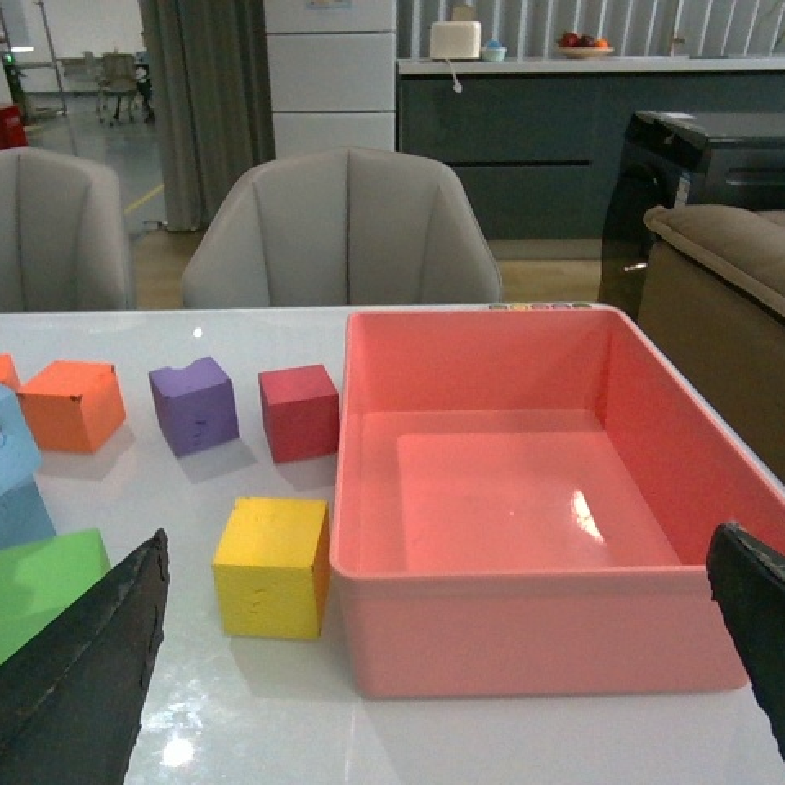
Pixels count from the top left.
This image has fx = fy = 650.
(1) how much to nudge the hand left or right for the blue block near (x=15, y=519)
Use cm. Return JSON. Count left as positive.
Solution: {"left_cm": 24.7}
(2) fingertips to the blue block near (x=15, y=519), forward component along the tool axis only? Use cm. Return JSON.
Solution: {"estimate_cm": 27.0}
